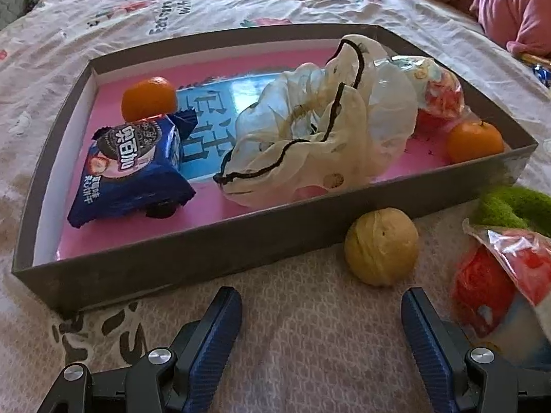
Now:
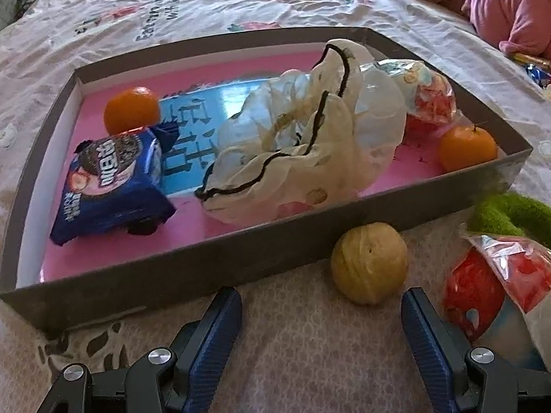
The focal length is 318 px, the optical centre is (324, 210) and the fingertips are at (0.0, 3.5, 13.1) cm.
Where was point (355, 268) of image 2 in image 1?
[368, 250]
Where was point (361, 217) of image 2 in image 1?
[372, 205]
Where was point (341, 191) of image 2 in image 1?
[355, 177]
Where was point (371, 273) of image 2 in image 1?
[384, 254]
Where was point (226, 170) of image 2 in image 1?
[244, 156]
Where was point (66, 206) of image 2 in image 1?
[86, 188]
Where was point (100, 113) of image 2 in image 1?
[117, 102]
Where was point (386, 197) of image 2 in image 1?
[398, 185]
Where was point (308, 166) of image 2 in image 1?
[325, 152]
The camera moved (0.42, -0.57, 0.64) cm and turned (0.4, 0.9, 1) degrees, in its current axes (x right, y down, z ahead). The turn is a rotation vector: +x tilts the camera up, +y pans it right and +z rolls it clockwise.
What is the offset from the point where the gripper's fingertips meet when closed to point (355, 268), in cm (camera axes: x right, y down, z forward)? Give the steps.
In image 1: (368, 250)
Lens distortion: small
Without the rotation = (368, 250) rotated by (-0.4, -0.9, -1) degrees = (364, 251)
Disparity in y = 251 − 268 = -17 px
Pixels from centre = 251 − 210 = 41 px
Depth = (focal length × move down − pixels from centre × move ahead) / disparity = (318 × (-0.57) − 41 × 0.64) / (-17) = (-181.26 − 26.24) / (-17) = -207.5 / (-17) = 12.2 cm
Right of the camera = (x − centre x) × depth / focal length = (355 − 324) × 12.2 / 318 = 1.2 cm
Down from the camera = (y − centre y) × depth / focal length = (268 − 210) × 12.2 / 318 = 2.2 cm
From the fingertips = (right, down, depth) − fingertips = (1.2, 2.2, 12.2) − (0.0, 3.5, 13.1) = (1.2, -1.3, -0.9) cm
Is that point where the fingertips would close? maybe
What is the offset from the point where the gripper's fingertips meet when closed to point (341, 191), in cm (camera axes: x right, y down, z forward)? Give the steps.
In image 1: (355, 177)
Lens distortion: small
Without the rotation = (355, 177) rotated by (-0.4, -0.9, -1) degrees = (349, 179)
Disparity in y = 179 − 191 = -12 px
Pixels from centre = 179 − 210 = -31 px
Depth = (focal length × move down − pixels from centre × move ahead) / disparity = (318 × (-0.57) − (-31) × 0.64) / (-12) = (-181.26 − (-19.84)) / (-12) = -161.42 / (-12) = 13.5 cm
Right of the camera = (x − centre x) × depth / focal length = (341 − 324) × 13.5 / 318 = 0.7 cm
Down from the camera = (y − centre y) × depth / focal length = (191 − 210) × 13.5 / 318 = -0.8 cm
From the fingertips = (right, down, depth) − fingertips = (0.7, -0.8, 13.5) − (0.0, 3.5, 13.1) = (0.7, -4.3, 0.4) cm
Is that point where the fingertips would close? no
